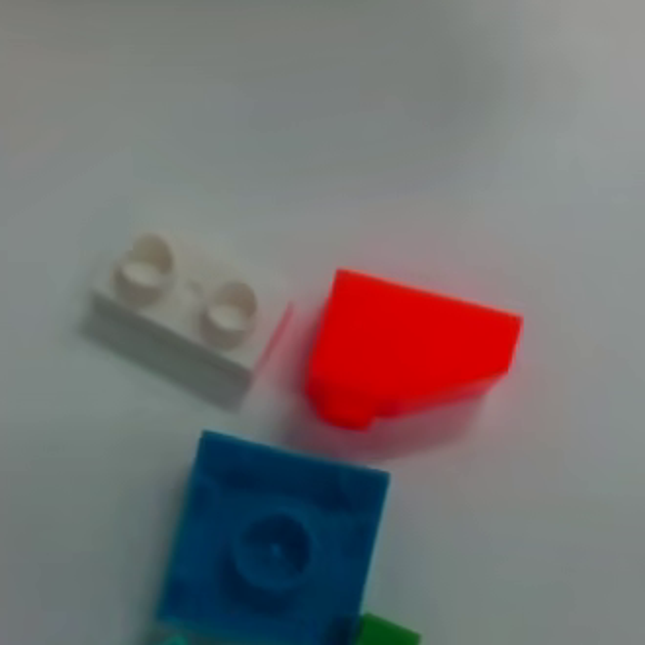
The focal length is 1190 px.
Using screen coordinates where y increases downward, is the dy needed to move a cursor from the blue block at x=278, y=526 to the small white block at x=212, y=311 negative or positive? Answer: negative
Of right or left, which half of the picture lacks the small white block at x=212, y=311? Answer: right
To increase the gap between the red block at x=399, y=350 and the blue block at x=278, y=526 by moving only the red block at x=399, y=350, do I sweep it left or right in the image? Answer: right
Seen from the camera, which direction should I sweep my arm to get from the red block at x=399, y=350 over to the small white block at x=212, y=311: right or left? Answer: left
Sorting by position in the frame with the highest in the image listed first, which of the small white block at x=212, y=311 or the blue block at x=278, y=526 comes first? Answer: the small white block
